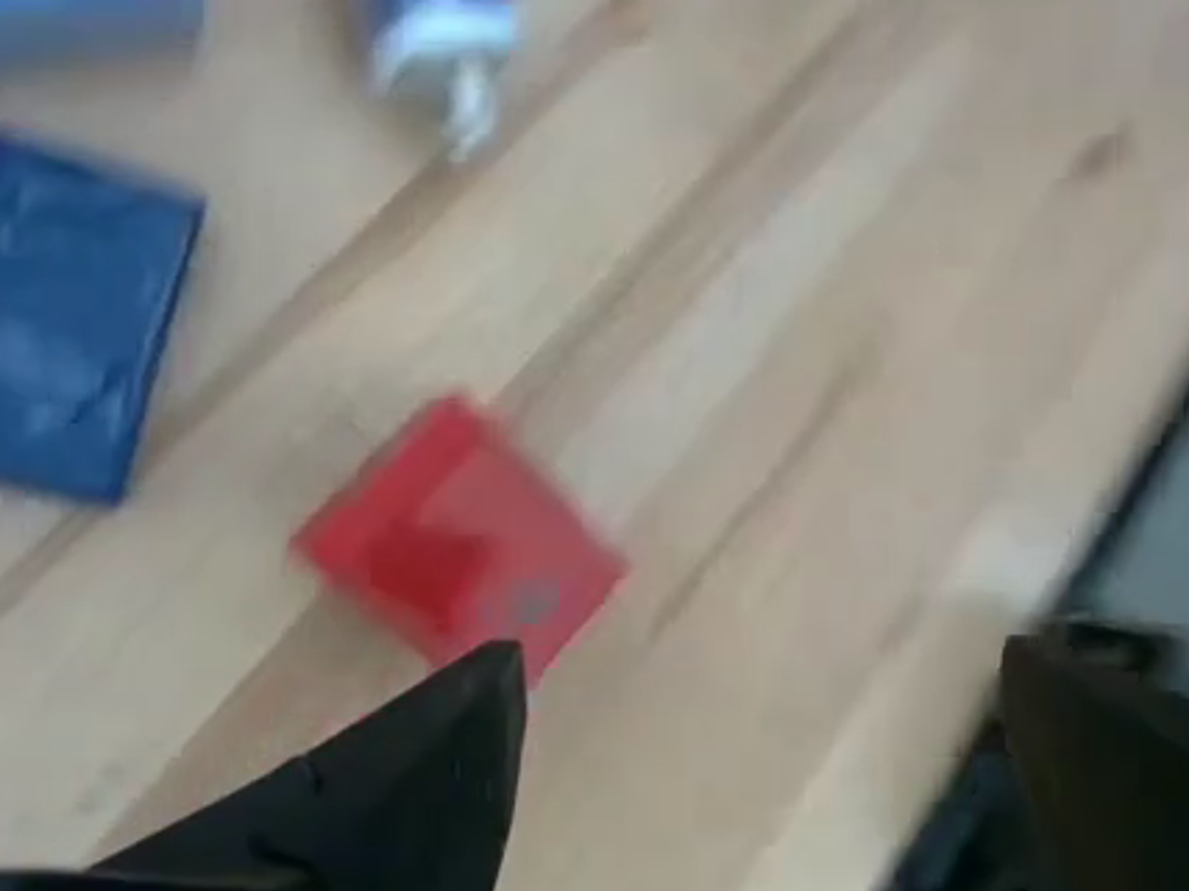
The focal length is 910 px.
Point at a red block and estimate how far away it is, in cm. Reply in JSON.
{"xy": [452, 541], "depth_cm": 18.5}
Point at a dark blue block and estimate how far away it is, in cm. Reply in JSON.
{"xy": [43, 346], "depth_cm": 16.0}
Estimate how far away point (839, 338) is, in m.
0.266
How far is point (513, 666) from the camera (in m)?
0.099
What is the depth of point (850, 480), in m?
0.270
